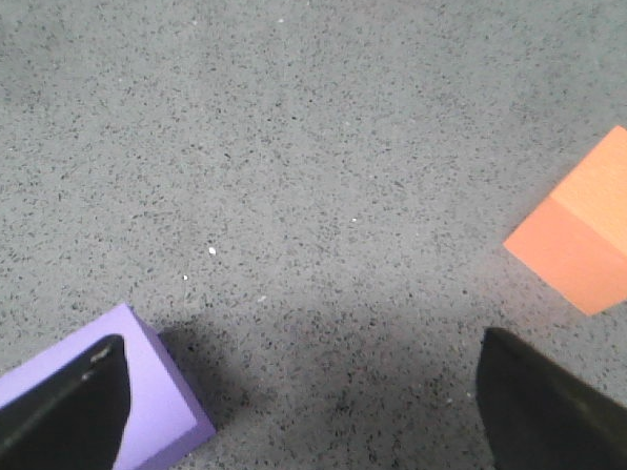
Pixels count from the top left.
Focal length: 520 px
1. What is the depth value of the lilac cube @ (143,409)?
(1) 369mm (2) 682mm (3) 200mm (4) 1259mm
(3) 200mm
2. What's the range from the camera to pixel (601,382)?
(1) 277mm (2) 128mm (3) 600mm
(1) 277mm
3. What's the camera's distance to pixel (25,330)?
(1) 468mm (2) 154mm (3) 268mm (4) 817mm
(3) 268mm
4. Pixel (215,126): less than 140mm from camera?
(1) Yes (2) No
(2) No
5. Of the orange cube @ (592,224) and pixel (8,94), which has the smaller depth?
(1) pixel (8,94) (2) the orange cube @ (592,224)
(2) the orange cube @ (592,224)
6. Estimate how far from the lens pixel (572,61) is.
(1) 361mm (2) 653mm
(1) 361mm
